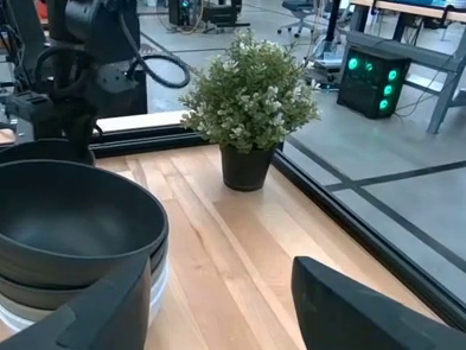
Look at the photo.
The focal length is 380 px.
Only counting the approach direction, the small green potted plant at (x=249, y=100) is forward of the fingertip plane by 41.6 centimeters.
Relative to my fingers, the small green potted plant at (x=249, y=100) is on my right.
